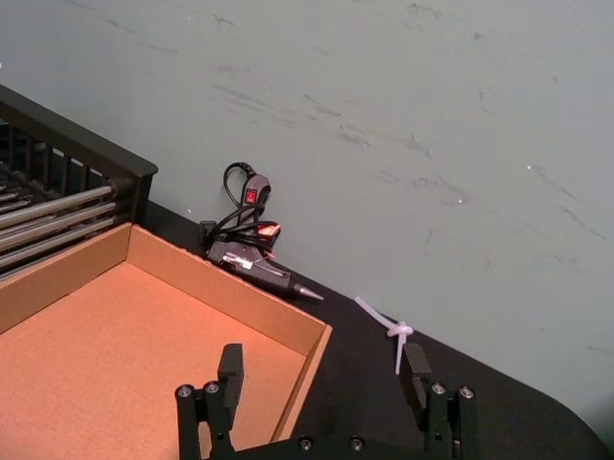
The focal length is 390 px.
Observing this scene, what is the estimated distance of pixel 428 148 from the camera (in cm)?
35.6

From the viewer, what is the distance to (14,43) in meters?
0.468

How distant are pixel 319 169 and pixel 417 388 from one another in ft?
0.883

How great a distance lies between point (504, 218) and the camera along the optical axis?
1.169ft

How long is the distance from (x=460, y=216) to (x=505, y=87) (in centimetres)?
11.5

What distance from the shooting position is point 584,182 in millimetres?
328

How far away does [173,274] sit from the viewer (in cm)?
34.8

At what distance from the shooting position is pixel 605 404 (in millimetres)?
386

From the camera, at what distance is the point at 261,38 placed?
1.218 ft

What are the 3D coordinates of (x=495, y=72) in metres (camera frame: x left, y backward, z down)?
(-0.154, -0.320, -0.130)

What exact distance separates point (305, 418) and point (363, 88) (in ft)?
0.922

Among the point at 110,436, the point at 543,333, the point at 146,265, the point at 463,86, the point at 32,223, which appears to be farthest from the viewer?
the point at 543,333

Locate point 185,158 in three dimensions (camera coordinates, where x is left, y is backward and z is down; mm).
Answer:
(136, -440, -80)

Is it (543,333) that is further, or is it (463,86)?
(543,333)

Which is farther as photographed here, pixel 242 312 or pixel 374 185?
pixel 374 185

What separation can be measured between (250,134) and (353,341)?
0.762 ft

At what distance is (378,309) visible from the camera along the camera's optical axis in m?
0.426

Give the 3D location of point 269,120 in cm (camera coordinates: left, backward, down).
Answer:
(3.8, -39.4, -10.9)

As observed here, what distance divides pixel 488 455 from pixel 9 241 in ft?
1.254

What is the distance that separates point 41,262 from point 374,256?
0.288m

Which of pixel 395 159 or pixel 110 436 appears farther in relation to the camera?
pixel 395 159

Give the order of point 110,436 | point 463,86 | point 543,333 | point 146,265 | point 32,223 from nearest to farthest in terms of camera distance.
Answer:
point 110,436
point 32,223
point 463,86
point 146,265
point 543,333

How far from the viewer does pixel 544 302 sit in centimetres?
37.1
